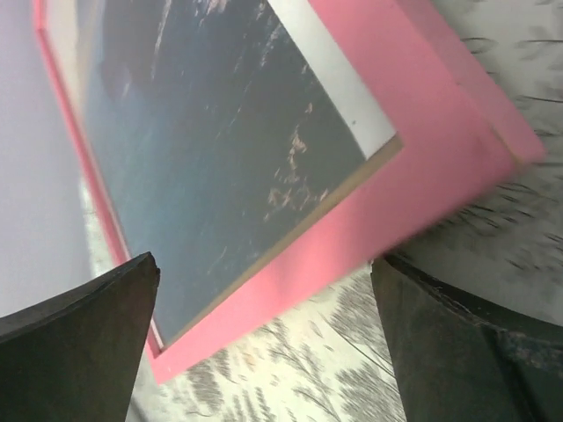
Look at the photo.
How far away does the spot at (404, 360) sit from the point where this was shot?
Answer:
11.8 centimetres
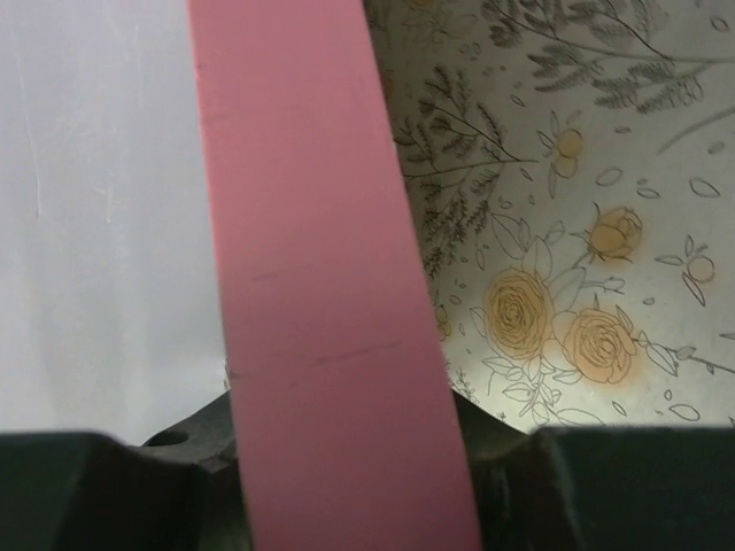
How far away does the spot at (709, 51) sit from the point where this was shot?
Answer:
14.2 centimetres
